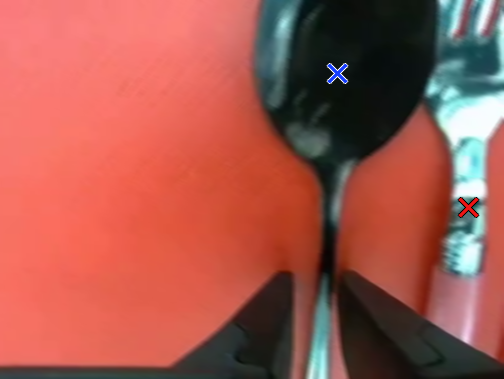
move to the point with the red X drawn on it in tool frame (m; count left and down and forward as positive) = (-0.036, -0.025, -0.004)
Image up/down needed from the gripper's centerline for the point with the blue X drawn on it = up
